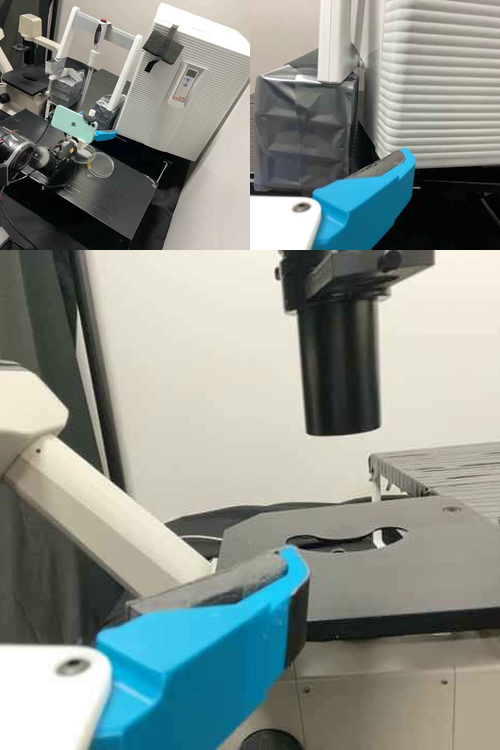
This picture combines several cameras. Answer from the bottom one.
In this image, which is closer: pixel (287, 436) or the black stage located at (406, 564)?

The black stage located at (406, 564), it seems.

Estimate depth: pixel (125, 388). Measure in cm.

About 107.7 cm.

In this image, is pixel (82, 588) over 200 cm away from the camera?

No.

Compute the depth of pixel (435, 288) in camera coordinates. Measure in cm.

The camera is 96.9 cm from pixel (435, 288).

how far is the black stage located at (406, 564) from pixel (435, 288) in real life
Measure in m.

About 0.896 m apart.

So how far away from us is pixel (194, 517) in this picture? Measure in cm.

106.6 cm.

